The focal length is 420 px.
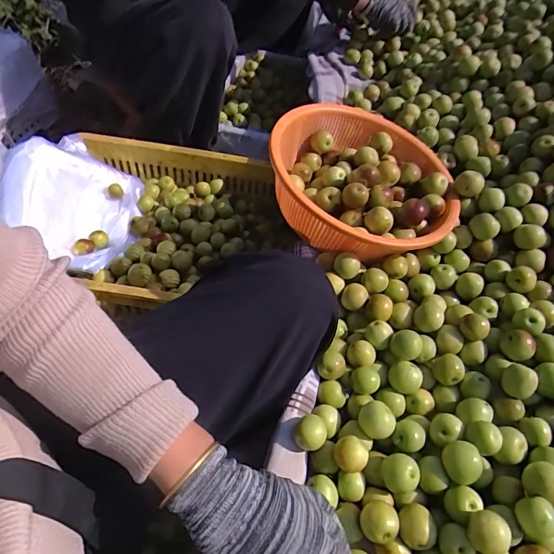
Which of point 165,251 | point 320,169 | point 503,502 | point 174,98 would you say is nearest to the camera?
point 503,502

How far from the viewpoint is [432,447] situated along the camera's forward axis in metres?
0.42

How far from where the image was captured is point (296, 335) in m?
0.40

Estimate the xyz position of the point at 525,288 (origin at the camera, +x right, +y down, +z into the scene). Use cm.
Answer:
(30.5, 1.5, 51.6)

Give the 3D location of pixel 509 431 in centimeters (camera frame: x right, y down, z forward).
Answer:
(23.2, 15.3, 41.8)

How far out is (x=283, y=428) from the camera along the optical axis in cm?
42.3

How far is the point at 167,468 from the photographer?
0.987 ft

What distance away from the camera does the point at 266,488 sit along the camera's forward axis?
0.30 metres

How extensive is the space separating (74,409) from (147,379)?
0.05 meters

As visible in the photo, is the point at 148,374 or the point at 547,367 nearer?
the point at 148,374

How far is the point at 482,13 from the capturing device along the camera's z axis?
89.5cm

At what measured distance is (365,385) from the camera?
0.45 meters

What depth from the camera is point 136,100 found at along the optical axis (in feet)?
3.46

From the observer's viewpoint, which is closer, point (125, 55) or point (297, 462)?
point (297, 462)

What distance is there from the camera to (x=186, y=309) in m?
0.41

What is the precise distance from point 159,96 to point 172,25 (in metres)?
0.17

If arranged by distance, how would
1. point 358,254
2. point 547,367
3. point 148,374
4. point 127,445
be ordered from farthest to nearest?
point 358,254
point 547,367
point 148,374
point 127,445

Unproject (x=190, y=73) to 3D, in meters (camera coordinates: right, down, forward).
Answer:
(-0.170, -0.401, 0.825)

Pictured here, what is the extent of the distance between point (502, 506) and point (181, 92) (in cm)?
88.6

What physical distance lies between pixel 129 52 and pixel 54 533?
968 mm

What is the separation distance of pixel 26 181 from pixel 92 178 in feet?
0.39

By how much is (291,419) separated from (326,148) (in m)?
0.41

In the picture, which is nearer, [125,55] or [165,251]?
[165,251]
